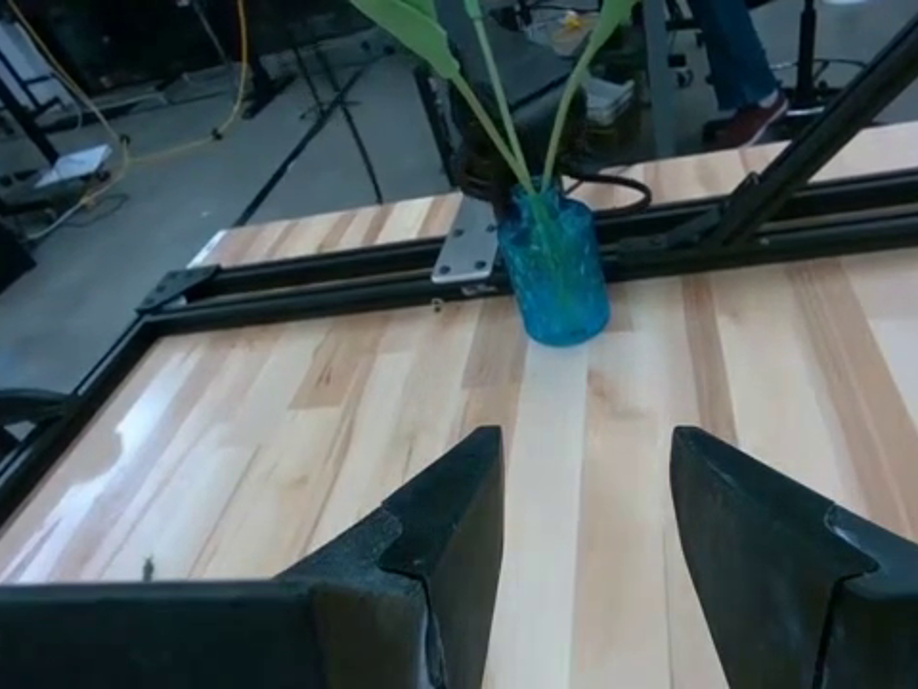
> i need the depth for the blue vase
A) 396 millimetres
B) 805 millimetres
A
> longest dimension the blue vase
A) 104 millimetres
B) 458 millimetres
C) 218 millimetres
A
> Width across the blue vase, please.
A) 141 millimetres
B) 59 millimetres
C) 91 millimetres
B
